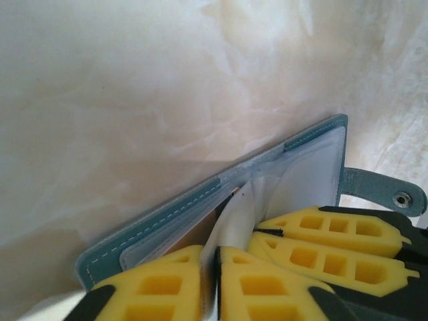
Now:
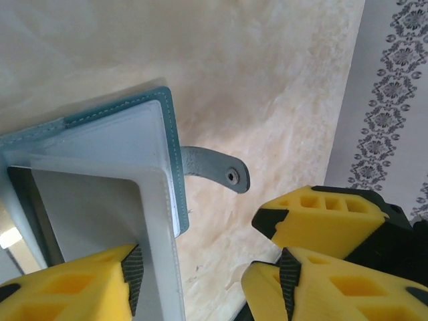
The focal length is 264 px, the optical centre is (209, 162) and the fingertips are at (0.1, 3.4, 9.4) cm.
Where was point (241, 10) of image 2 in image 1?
[380, 56]
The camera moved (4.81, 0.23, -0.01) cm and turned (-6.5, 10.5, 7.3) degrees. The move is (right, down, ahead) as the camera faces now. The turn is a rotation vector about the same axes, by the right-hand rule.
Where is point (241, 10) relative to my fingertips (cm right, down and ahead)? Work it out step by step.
Match in image 1: (380, 56)
Lens distortion: small
Corrected for the turn = (380, 56) rotated by (6.5, -10.5, -7.3) degrees = (310, 14)
Parallax in x = 310 - 241 = 69 px
Pixels from centre = 310 - 209 = 101 px
Depth = (focal length * move right - pixels from centre * move ahead) / parallax = (264 * 4.81 - 101 * (-0.01)) / 69 = (1269.84 - (-1.01)) / 69 = 1270.85 / 69 = 18.4 cm
Right of the camera = (x - centre x) * depth / focal length = (241 - 209) * 18.4 / 264 = 2.2 cm
Down from the camera = (y - centre y) * depth / focal length = (10 - 162) * 18.4 / 264 = -10.6 cm
Offset = (right, down, depth) - fingertips = (2.2, -10.6, 18.4) - (0.1, 3.4, 9.4) = (2.1, -14.0, 9.0) cm
Between the fingers? no
